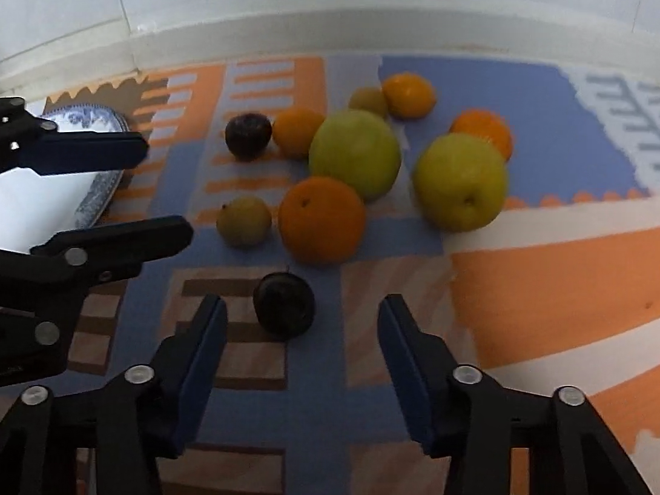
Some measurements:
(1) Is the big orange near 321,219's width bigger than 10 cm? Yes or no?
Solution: no
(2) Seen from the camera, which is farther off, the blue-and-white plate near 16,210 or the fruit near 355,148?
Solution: The blue-and-white plate is the farther one.
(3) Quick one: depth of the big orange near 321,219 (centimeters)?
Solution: The camera is 16.1 cm from the big orange near 321,219.
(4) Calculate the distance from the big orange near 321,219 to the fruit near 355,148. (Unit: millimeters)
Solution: roughly 44 mm
